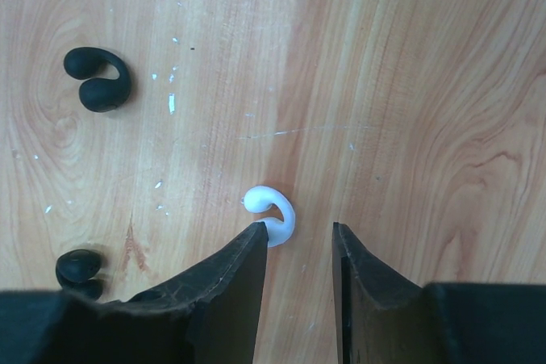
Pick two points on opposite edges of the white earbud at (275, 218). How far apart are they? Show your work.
Actual size ≈ 2.9 cm
Edge pixels: (256, 186), (287, 239)
Size in pixels = √((287 - 256)² + (239 - 186)²) = 61 px
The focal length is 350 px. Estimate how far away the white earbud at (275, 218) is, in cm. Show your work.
Depth = focal length · actual size / size in pixels = 350 · 2.9 / 61 = 16.6 cm
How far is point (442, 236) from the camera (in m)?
0.172
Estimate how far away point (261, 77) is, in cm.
15.3
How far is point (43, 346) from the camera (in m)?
0.031
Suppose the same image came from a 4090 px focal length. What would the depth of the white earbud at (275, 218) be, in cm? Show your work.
Depth = focal length · actual size / size in pixels = 4090 · 2.9 / 61 = 194.4 cm
